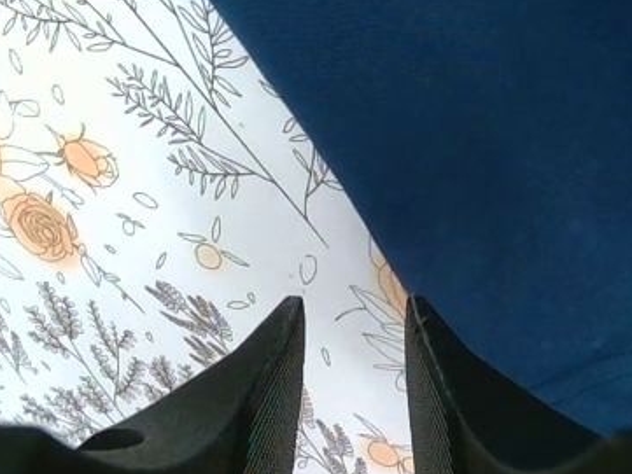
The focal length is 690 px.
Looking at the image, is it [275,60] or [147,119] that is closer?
[275,60]

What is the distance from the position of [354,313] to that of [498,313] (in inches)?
1.74

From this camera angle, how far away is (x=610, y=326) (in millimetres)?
175

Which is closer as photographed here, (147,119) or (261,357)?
(261,357)

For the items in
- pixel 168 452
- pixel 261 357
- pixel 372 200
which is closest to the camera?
pixel 168 452

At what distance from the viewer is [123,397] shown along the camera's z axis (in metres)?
0.272

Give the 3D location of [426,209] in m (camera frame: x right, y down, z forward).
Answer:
(0.029, -0.007, 0.176)

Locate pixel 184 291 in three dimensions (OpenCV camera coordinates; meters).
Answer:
(-0.043, 0.018, 0.229)

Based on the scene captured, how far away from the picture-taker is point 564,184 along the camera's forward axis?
6.24 inches

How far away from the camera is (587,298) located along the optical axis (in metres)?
0.174

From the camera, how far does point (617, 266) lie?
16.6 centimetres

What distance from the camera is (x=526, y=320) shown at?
0.597 ft

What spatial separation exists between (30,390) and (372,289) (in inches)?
6.74

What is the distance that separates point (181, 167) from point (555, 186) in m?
0.106

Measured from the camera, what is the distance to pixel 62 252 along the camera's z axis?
0.242 m

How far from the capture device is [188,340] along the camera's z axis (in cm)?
24.0

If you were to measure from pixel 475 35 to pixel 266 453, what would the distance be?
101mm

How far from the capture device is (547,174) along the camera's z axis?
159mm

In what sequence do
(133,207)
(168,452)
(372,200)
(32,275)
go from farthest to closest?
(32,275) → (133,207) → (372,200) → (168,452)

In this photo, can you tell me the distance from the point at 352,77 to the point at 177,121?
57mm

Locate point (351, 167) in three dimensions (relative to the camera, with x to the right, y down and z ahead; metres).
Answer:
(0.009, -0.018, 0.177)

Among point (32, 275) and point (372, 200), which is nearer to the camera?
point (372, 200)
